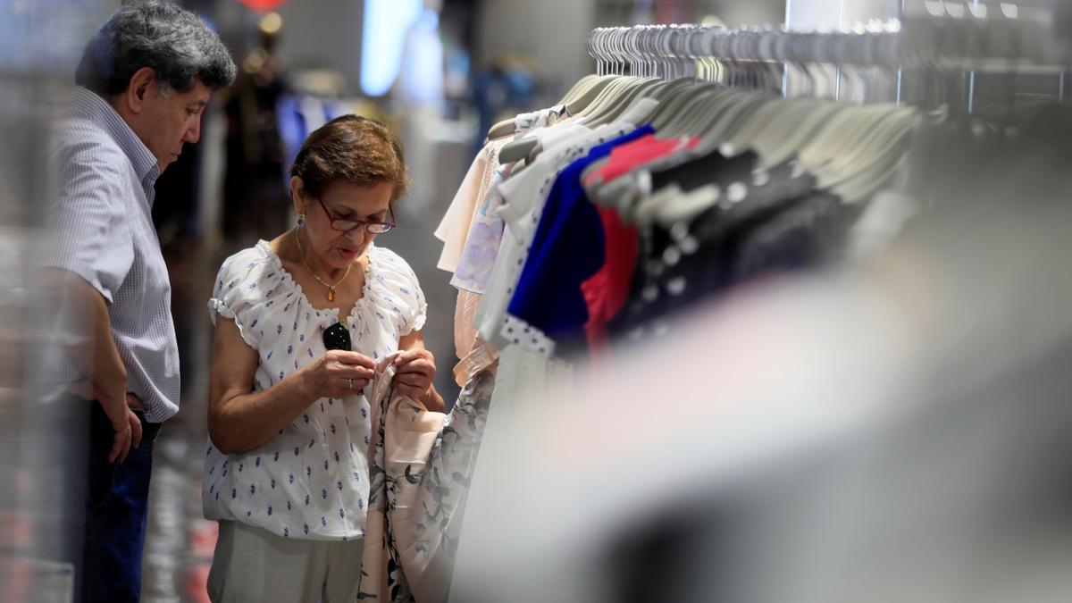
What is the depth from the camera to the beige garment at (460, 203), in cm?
567.2
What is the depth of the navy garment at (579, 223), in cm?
499.3
